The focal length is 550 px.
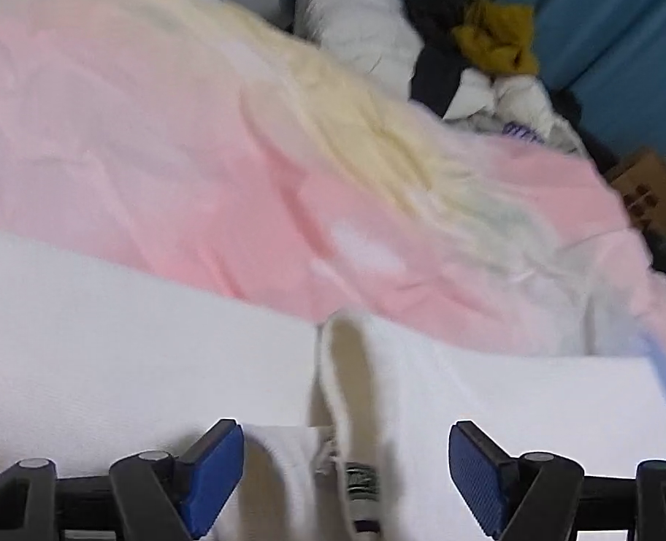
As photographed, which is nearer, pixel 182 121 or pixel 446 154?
pixel 182 121

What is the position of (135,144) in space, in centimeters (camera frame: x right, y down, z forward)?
(-13.2, -8.4, 34.2)

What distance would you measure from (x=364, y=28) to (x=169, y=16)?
75.8 centimetres

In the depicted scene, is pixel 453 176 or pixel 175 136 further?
pixel 453 176

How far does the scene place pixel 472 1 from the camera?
51.29 inches

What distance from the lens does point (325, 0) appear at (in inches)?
45.15

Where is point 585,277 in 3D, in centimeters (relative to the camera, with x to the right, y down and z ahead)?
(31.2, 0.6, 62.7)

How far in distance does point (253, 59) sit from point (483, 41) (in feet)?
3.10

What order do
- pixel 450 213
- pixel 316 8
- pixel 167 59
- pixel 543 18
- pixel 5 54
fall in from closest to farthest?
1. pixel 5 54
2. pixel 167 59
3. pixel 450 213
4. pixel 316 8
5. pixel 543 18

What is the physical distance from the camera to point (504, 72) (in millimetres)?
1227

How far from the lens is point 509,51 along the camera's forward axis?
124.5 centimetres

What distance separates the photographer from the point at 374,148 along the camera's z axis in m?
0.55

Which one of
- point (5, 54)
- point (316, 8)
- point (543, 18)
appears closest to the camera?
point (5, 54)

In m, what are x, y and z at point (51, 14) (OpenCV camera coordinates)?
(-0.239, -0.217, 0.381)

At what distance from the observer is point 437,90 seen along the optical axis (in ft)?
3.77

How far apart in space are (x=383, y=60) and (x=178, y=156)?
86.4cm

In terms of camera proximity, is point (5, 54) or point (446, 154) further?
point (446, 154)

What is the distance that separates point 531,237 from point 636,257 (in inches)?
7.59

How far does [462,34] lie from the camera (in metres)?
1.23

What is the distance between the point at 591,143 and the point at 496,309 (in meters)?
1.56

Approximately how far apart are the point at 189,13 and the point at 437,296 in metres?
0.36

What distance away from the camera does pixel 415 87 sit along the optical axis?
113.6cm

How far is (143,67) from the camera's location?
400 millimetres
